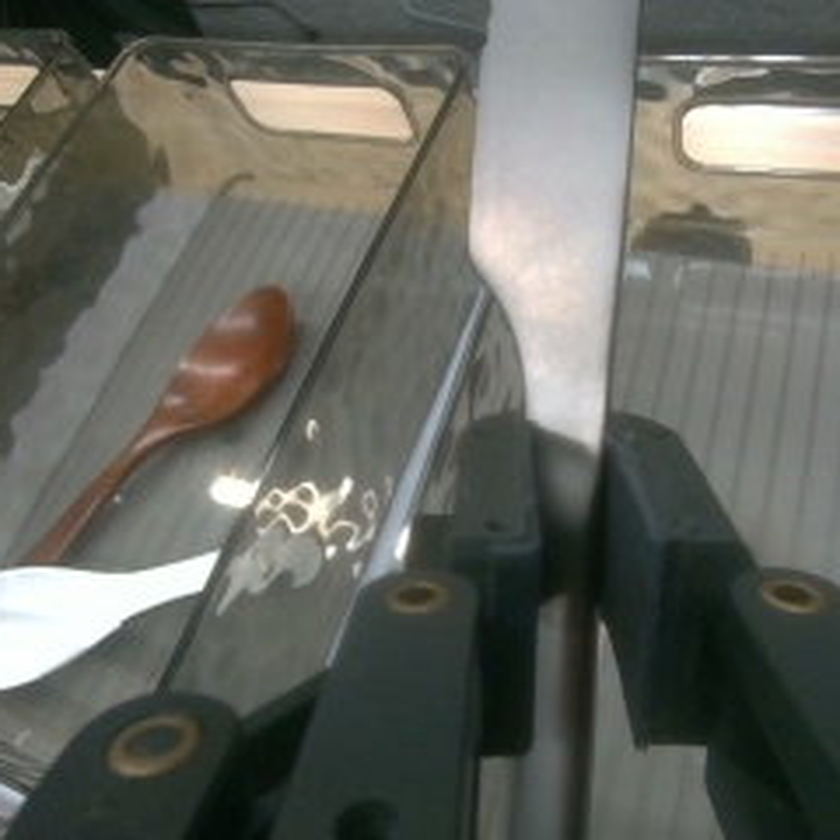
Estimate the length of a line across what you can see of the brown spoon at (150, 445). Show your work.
Physical size ~ 13.7 cm
Opposite edges: (32, 564), (289, 307)
Size in the image = sqrt((289 - 32)**2 + (564 - 307)**2) = 363 px
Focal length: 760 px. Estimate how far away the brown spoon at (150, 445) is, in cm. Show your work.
Depth = focal length * physical size / size in the image = 760 * 13.7 / 363 = 28.7 cm
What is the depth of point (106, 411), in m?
0.319
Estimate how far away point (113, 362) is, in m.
0.328
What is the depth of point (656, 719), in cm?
7.5
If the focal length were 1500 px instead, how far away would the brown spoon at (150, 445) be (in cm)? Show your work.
Depth = focal length * physical size / size in the image = 1500 * 13.7 / 363 = 56.6 cm
